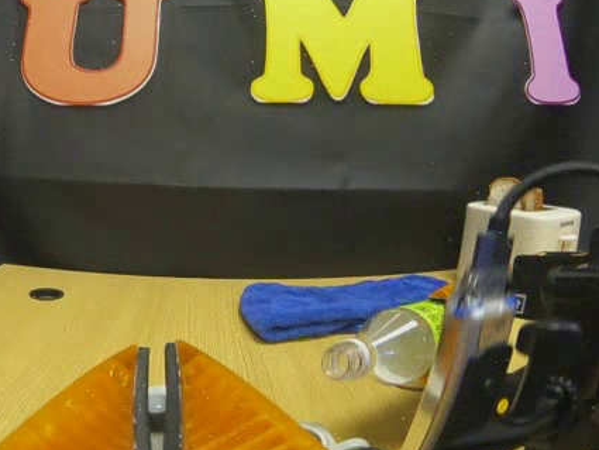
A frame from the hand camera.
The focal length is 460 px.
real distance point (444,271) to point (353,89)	41.1 centimeters.
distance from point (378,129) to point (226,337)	47.3 centimeters.
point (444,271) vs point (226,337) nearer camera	Point (226,337).
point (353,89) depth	76.4 centimeters.
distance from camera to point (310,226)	77.5 centimeters.
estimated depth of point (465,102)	78.6 centimeters.
